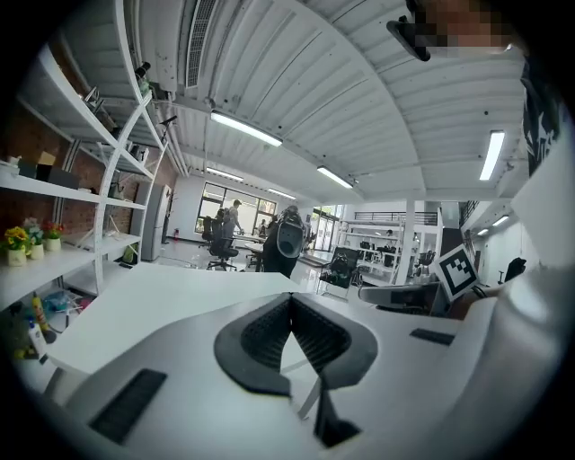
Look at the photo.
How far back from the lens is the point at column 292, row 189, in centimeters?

464.3 centimeters, roughly.

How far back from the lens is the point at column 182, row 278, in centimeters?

It's about 46.8 centimeters away.

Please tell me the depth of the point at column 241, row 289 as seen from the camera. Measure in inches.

Estimated at 20.9 inches.

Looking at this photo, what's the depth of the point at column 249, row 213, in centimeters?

About 483.6 centimeters from the camera.

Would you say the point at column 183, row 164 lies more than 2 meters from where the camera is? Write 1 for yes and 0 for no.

1

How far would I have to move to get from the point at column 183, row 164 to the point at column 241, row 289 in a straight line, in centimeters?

Estimated: 464.6 centimeters.

